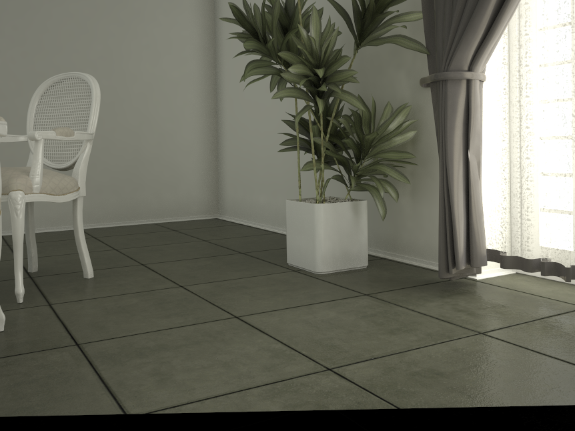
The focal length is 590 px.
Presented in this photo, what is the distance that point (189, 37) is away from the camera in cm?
512

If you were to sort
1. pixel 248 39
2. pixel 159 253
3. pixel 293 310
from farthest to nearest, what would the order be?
pixel 159 253 → pixel 248 39 → pixel 293 310

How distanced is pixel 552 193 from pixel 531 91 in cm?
43

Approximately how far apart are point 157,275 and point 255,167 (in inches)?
75.4

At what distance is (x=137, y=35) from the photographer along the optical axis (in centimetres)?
489

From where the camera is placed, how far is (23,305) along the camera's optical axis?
8.10 feet

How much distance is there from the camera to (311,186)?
4043 millimetres

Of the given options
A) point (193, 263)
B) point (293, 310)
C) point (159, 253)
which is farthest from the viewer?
point (159, 253)

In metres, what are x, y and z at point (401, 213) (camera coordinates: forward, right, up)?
(3.29, 0.63, 0.01)

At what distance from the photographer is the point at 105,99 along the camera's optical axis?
4.80m

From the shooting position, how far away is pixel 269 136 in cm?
451

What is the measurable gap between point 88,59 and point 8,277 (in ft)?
7.66

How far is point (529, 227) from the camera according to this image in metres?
2.51

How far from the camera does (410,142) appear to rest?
3174mm

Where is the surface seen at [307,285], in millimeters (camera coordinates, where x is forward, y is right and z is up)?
(2753, 92, -321)

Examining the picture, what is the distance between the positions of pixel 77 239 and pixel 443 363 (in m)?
1.91

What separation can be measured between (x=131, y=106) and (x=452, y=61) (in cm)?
321

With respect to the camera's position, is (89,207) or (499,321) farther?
(89,207)

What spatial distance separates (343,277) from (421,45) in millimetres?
1170

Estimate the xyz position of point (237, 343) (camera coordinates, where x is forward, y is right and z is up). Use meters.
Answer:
(1.97, -0.17, -0.42)

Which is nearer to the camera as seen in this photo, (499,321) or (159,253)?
(499,321)

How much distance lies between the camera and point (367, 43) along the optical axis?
9.34ft

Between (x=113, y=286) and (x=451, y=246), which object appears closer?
(x=451, y=246)
